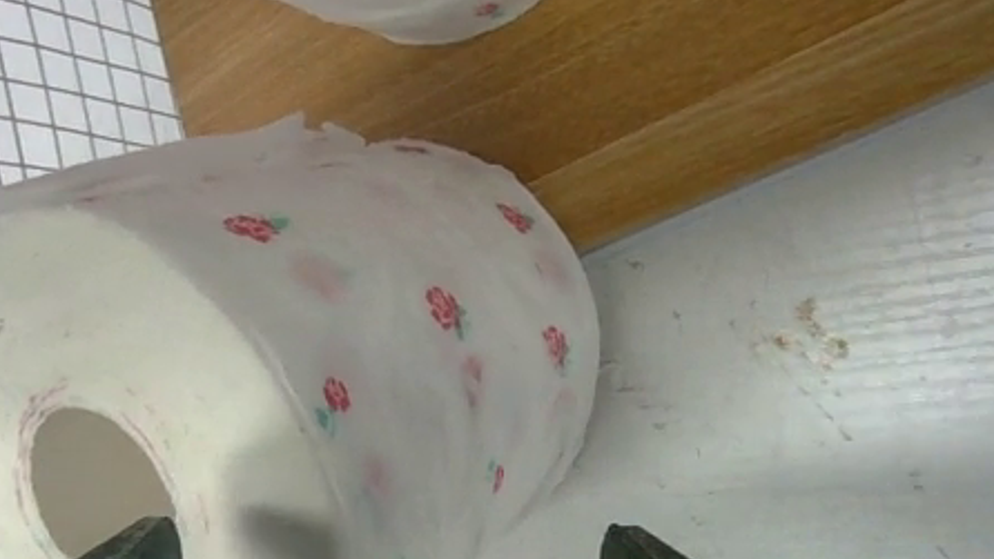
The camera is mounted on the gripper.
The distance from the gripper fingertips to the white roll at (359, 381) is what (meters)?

0.027

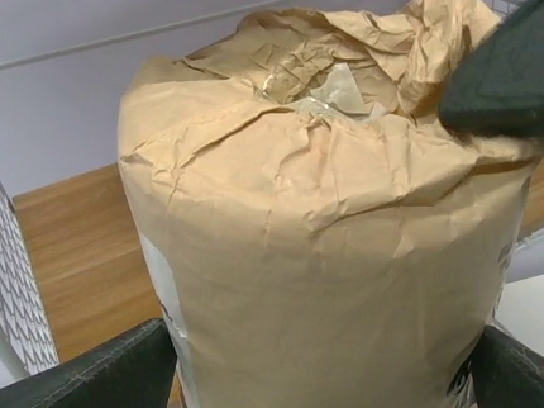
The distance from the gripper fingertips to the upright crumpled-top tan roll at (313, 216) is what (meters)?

0.060

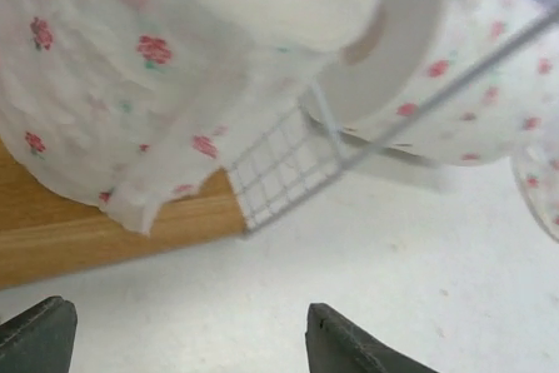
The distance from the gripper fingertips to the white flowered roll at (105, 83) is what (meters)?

0.072

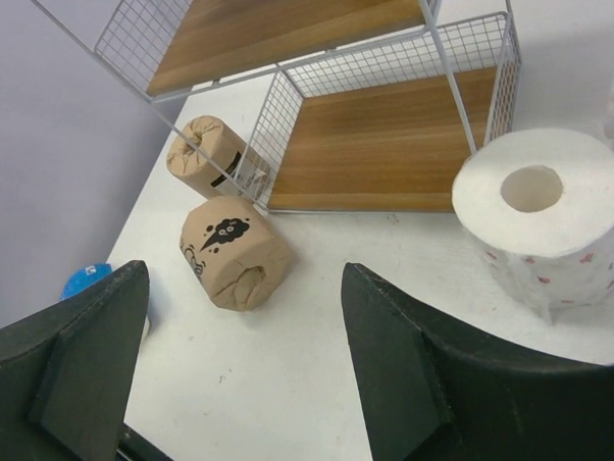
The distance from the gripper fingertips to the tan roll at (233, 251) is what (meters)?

0.357

